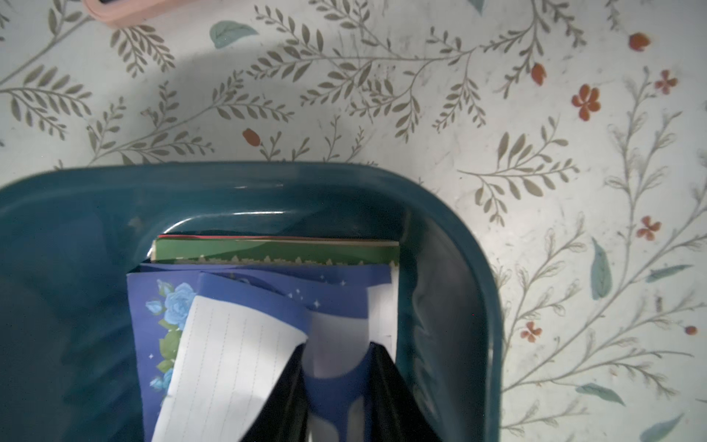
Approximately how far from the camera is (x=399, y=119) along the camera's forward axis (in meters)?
0.13

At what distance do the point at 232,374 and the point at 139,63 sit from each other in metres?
0.15

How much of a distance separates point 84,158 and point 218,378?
12.3 centimetres

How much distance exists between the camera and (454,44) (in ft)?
0.43

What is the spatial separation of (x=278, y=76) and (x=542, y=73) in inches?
5.58

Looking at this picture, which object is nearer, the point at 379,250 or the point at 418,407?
the point at 418,407

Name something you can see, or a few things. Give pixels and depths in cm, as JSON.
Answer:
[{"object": "green-edged sheet", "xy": [275, 253], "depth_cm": 12.1}]

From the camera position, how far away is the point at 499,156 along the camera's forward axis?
0.450 ft

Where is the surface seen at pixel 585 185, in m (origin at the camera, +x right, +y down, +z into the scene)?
(0.139, -0.017, 0.141)

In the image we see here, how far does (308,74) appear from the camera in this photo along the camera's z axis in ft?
0.42

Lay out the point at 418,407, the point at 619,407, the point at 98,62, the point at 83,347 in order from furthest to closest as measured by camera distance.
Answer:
the point at 619,407 → the point at 98,62 → the point at 83,347 → the point at 418,407

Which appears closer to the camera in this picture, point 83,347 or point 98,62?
point 83,347

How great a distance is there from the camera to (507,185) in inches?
5.47

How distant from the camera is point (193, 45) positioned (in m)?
0.12

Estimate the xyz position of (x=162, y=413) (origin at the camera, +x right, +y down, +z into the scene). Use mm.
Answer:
(-86, 88, 118)

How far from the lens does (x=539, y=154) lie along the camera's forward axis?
13.8 centimetres

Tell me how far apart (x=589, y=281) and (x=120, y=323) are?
0.825 feet

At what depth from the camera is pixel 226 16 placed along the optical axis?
0.404ft
